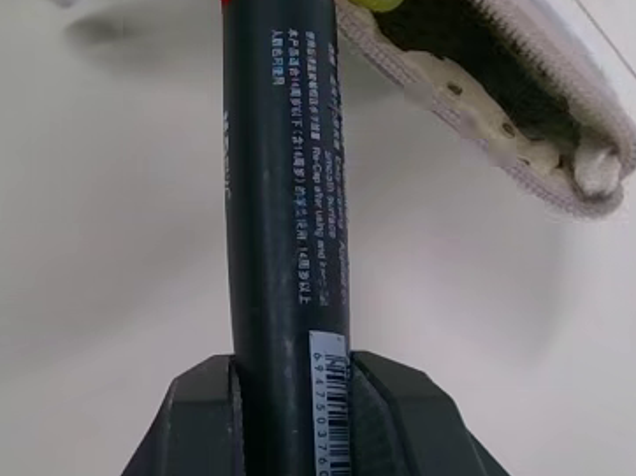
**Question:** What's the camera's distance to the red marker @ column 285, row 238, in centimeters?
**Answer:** 9.1 centimeters

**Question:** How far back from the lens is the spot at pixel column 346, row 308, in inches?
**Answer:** 3.7 inches

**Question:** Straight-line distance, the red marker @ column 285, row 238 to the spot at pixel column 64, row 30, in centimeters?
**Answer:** 12.8 centimeters

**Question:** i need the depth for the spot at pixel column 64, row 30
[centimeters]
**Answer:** 18.6 centimeters

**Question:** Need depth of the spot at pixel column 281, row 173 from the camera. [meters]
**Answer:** 0.093 meters

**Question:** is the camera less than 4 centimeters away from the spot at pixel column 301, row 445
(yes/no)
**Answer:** no

